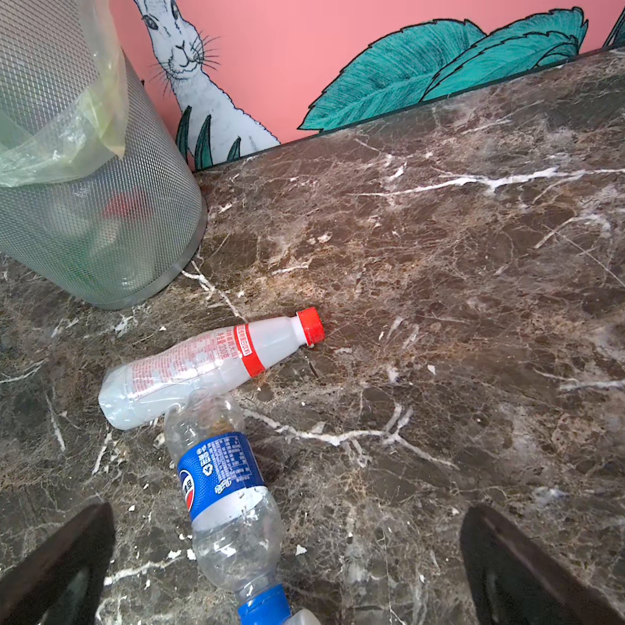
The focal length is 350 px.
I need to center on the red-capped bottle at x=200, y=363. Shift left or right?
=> left
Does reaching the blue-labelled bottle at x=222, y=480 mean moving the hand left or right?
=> left
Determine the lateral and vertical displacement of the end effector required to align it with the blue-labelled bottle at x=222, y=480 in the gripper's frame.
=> left: 40 millimetres, then down: 110 millimetres
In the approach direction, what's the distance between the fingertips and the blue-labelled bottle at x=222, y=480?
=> roughly 108 millimetres
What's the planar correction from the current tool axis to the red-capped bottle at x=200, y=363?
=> left: 69 millimetres, then down: 75 millimetres
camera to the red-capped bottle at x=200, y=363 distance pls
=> roughly 298 millimetres
